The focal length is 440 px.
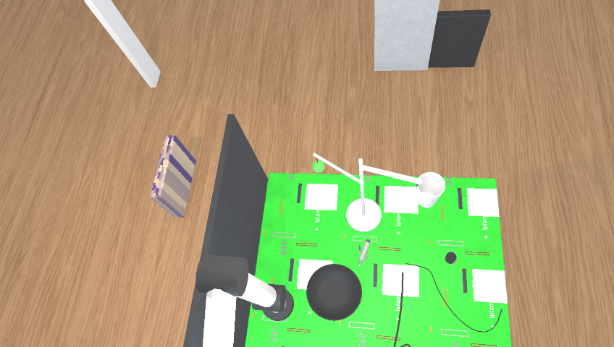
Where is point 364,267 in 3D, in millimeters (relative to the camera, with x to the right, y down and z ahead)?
(198, 323, 1510)

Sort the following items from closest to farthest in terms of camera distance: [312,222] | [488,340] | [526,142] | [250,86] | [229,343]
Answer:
[229,343] → [488,340] → [312,222] → [526,142] → [250,86]

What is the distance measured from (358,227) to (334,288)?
23.1 cm

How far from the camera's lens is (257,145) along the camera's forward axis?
2.669 metres

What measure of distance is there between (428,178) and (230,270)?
0.588m

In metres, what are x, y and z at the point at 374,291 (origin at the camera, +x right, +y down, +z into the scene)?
(0.227, 0.397, 1.471)

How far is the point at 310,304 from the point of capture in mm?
1439

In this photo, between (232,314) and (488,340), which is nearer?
(232,314)

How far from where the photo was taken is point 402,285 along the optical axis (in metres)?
1.461

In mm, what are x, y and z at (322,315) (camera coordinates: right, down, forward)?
(51, 464, 1430)

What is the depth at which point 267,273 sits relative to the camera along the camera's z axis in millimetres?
1547

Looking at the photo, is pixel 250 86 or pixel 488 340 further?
pixel 250 86

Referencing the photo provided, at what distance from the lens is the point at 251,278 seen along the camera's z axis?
3.482 feet

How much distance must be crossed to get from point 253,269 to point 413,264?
0.577m

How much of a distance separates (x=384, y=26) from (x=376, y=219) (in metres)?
1.313

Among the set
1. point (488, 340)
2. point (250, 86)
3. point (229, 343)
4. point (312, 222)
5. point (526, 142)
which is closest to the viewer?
point (229, 343)

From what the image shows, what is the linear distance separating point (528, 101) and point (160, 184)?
2121mm

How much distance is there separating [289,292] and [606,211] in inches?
69.18

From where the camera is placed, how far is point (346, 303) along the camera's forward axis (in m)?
1.462

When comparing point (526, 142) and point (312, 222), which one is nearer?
point (312, 222)

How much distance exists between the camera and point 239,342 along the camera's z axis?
1472 millimetres

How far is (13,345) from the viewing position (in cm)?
235.3

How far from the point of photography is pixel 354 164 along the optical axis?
2.528 metres
